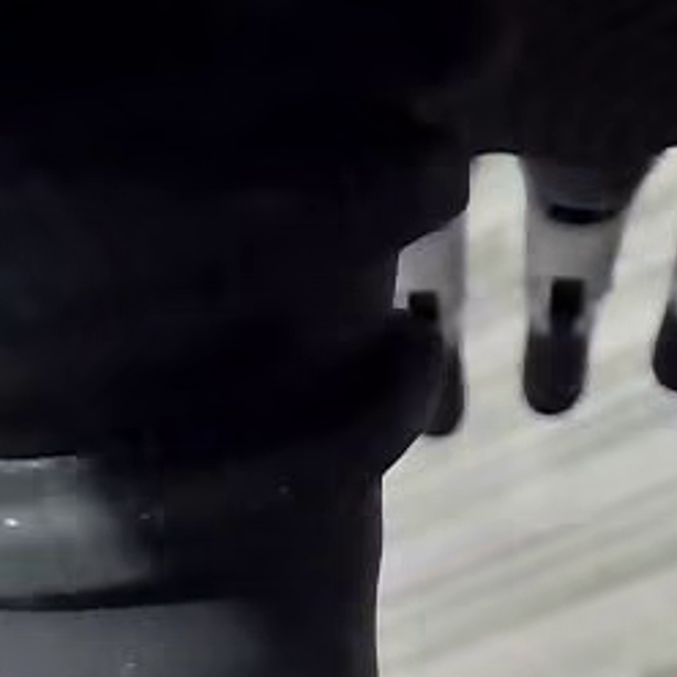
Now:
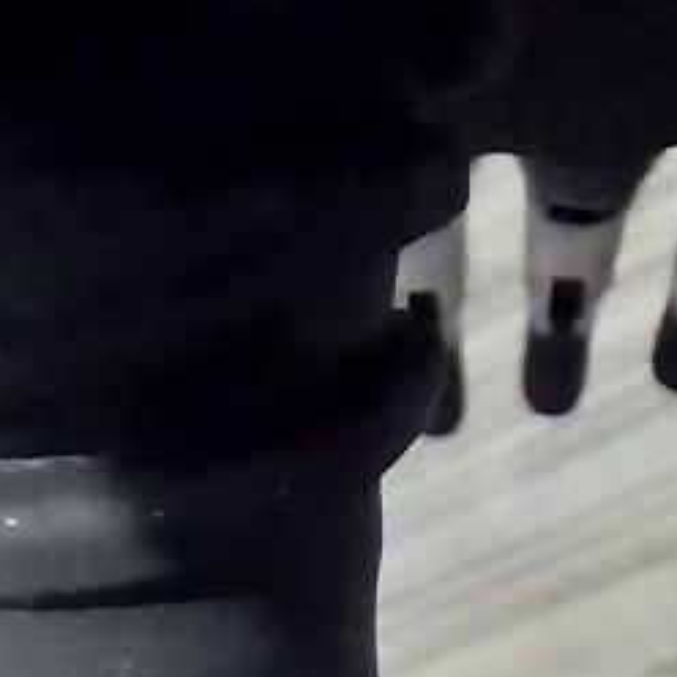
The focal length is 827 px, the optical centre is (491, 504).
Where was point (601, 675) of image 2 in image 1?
[624, 672]
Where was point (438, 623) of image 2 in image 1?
[452, 618]
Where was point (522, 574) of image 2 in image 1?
[545, 567]
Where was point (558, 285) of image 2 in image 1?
on the gripper
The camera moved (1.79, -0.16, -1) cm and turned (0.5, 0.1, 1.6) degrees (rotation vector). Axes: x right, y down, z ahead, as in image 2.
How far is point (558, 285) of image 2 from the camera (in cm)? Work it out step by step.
In image 1: it moves with the camera, so can't triangulate
Depth: about 16.9 cm
